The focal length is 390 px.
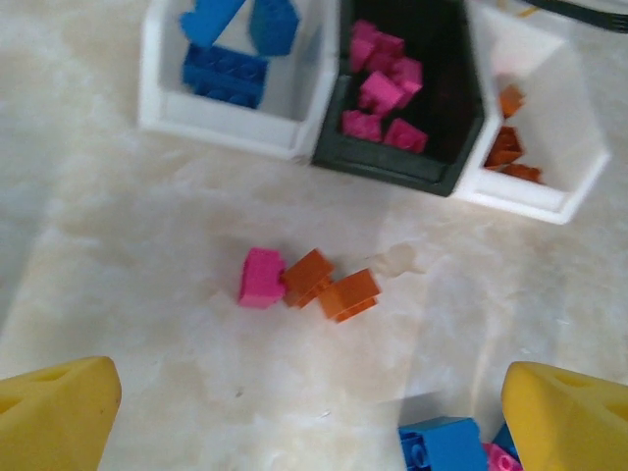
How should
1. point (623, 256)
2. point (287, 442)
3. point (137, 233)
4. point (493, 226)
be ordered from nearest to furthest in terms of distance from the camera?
point (287, 442) < point (137, 233) < point (493, 226) < point (623, 256)

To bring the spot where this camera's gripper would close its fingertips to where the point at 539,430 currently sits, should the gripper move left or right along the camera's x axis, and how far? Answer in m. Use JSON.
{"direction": "right", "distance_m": 0.048}

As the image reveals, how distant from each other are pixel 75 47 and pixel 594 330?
49.8cm

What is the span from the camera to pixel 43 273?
231 mm

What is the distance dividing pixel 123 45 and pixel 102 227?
0.528 feet

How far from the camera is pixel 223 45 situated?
33.9cm

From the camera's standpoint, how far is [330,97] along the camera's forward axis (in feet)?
0.86

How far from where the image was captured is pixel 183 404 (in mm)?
226

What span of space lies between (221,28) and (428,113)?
7.59 inches

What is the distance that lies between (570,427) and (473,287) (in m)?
0.27

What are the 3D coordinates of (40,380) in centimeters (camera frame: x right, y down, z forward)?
(-5.4, 2.9, 7.8)

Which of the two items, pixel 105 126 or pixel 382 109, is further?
pixel 382 109

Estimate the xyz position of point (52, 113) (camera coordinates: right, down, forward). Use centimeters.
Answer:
(-18.1, -8.9, 27.1)

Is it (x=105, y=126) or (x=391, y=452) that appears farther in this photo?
(x=105, y=126)

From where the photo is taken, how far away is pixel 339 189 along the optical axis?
31.9cm

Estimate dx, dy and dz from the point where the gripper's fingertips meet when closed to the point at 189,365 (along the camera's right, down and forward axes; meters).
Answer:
(-0.073, 0.043, 0.141)

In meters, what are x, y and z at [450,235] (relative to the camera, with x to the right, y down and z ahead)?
(0.125, -0.003, 0.336)

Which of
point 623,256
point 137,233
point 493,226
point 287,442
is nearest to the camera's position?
point 287,442

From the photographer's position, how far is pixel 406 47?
1.248 ft

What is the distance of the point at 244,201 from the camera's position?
0.29 m

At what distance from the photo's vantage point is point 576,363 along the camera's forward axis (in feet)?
1.06

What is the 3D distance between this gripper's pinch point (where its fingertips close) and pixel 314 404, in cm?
17.1

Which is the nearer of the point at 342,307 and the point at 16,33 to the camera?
the point at 342,307

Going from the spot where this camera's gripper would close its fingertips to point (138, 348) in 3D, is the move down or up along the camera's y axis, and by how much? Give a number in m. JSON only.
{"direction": "down", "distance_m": 0.032}

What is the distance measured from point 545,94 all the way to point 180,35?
34.6cm

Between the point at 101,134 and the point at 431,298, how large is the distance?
277 millimetres

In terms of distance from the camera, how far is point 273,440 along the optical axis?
0.764 feet
